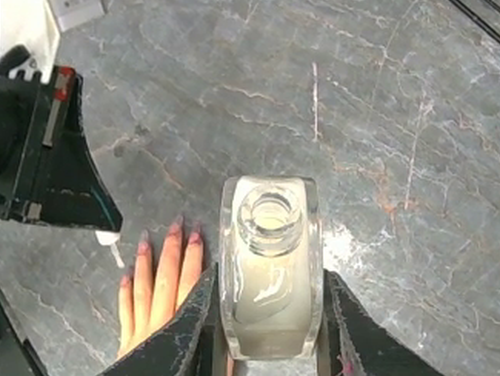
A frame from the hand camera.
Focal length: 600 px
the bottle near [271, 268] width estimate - 0.022 metres
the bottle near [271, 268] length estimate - 0.039 metres
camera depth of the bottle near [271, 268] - 0.125 metres
